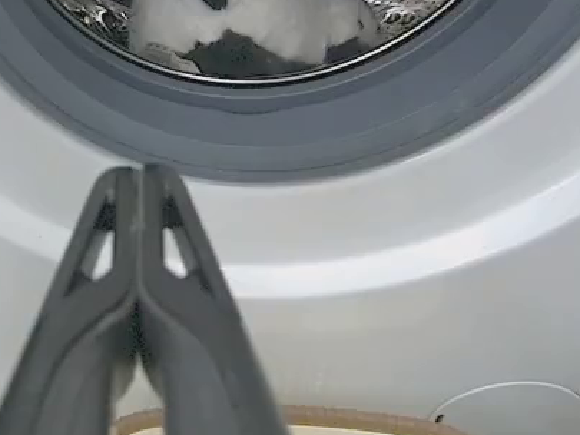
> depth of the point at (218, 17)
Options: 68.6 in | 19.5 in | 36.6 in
19.5 in
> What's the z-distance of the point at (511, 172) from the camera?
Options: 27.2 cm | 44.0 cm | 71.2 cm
44.0 cm
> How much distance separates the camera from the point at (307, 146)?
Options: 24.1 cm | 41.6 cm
41.6 cm
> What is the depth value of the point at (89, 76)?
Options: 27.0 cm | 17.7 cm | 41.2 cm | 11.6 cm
41.2 cm
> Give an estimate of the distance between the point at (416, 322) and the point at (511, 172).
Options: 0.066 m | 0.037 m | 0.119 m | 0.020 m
0.119 m
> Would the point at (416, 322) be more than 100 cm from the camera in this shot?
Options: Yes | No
No
